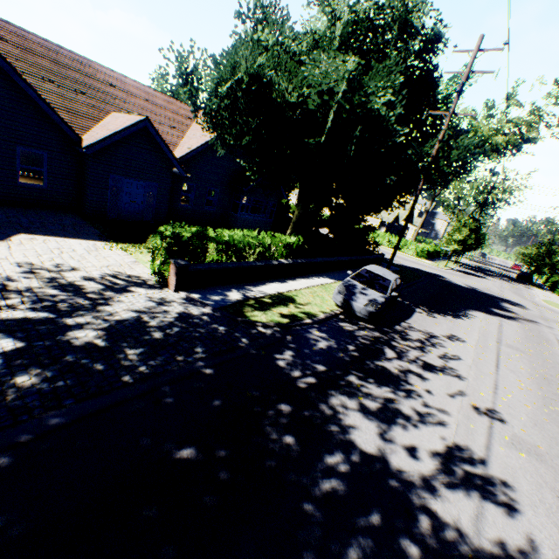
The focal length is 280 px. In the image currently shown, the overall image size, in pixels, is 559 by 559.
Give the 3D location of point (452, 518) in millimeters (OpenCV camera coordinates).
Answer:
(2563, 3549, 4152)

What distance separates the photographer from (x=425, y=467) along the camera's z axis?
4.90 metres

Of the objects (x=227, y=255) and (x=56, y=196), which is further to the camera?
(x=56, y=196)

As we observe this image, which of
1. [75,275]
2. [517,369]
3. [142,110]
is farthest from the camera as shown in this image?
[142,110]

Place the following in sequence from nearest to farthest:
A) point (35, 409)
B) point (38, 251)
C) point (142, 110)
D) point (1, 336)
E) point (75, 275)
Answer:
point (35, 409) → point (1, 336) → point (75, 275) → point (38, 251) → point (142, 110)

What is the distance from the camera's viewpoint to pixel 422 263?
32938mm

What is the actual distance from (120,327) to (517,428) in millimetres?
9654

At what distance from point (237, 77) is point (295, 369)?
11.3 meters

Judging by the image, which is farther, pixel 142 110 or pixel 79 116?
pixel 142 110

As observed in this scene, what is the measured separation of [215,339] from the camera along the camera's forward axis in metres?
6.82

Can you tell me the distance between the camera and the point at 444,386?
303 inches

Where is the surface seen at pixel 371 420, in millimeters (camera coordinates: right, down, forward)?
(1864, 2853, 5652)

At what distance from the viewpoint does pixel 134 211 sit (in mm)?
15656

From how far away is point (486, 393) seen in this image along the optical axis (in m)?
7.95

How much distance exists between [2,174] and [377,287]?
1658cm

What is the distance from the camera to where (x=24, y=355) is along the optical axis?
4809mm

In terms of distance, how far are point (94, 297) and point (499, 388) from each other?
38.8 ft

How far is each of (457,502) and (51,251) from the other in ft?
39.7

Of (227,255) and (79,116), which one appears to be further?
(79,116)

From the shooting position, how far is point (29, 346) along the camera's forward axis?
503 centimetres

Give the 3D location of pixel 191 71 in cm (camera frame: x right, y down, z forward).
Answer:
(-367, -871, 1169)

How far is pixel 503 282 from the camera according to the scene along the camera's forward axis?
120ft

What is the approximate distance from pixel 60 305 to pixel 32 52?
15554 mm
